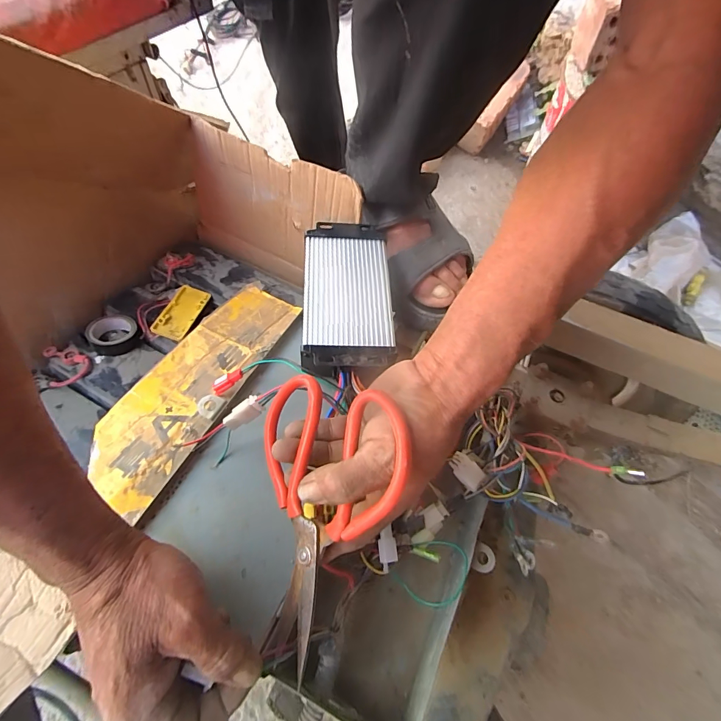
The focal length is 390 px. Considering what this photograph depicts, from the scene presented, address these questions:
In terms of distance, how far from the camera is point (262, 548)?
1.035 ft

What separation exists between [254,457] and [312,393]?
0.108 metres

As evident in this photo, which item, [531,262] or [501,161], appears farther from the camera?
[501,161]

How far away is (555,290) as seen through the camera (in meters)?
0.241

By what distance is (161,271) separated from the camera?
51.8 centimetres

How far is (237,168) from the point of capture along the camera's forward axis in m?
0.464

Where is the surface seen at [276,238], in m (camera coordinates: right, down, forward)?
(-0.109, -0.159, 0.509)

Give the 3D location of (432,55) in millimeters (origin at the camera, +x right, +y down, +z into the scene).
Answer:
(41, -174, 224)

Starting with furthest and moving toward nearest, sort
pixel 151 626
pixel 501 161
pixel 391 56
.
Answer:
pixel 501 161, pixel 391 56, pixel 151 626

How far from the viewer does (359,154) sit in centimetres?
40.9

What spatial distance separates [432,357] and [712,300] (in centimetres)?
107.9

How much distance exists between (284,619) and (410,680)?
16.4 cm

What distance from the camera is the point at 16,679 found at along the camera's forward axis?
27.8cm

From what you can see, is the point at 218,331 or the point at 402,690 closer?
the point at 402,690

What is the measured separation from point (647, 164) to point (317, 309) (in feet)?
0.920

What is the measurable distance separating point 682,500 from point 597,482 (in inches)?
7.55

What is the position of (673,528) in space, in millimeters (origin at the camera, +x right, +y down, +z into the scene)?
(682, 367, 853)

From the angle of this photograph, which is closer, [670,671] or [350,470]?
[350,470]

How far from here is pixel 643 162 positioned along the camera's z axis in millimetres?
220

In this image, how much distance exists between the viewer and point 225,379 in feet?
1.231

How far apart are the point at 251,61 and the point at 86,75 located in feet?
2.844

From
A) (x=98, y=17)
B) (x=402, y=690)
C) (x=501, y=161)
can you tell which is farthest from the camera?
(x=501, y=161)

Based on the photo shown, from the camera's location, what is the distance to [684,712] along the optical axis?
29.79 inches
